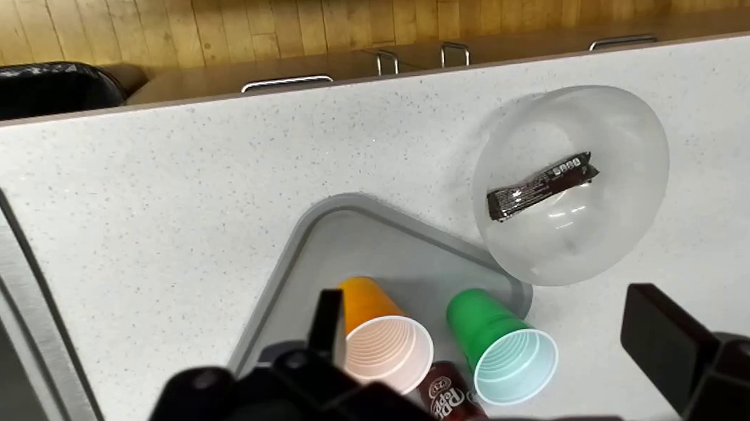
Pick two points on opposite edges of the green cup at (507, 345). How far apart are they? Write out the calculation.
True size ~ 12.5 cm
Opposite edges: (484, 291), (529, 398)
Size in pixels = sqrt((529 - 484)**2 + (398 - 291)**2) = 116 px
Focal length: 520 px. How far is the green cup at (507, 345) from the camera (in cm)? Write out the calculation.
Distance from the camera = focal length * true size / size in pixels = 520 * 12.5 / 116 = 56.0 cm
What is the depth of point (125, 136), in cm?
44.9
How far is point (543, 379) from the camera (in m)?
0.543
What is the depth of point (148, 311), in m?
0.518
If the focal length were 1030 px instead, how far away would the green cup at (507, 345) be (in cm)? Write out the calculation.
Distance from the camera = focal length * true size / size in pixels = 1030 * 12.5 / 116 = 111.0 cm
